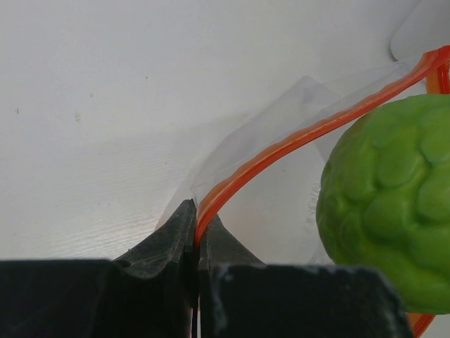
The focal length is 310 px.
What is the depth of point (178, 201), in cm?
36.9
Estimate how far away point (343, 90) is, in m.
0.44
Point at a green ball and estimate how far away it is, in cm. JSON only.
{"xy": [410, 215], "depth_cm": 8.7}
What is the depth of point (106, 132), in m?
0.39
